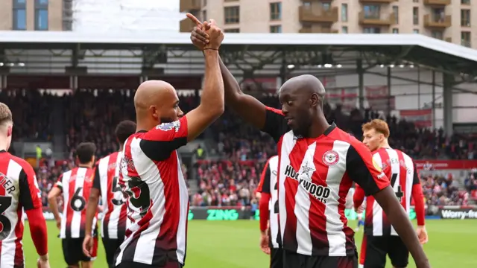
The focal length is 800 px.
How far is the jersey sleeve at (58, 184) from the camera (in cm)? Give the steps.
Opposite edges: (61, 174), (60, 193)
Physical span: about 26.5 cm
Apparent span = sqrt((61 - 60)^2 + (193 - 174)^2) = 19 px
Depth = focal length * physical span / apparent span = 800 * 26.5 / 19 = 1115.8 cm
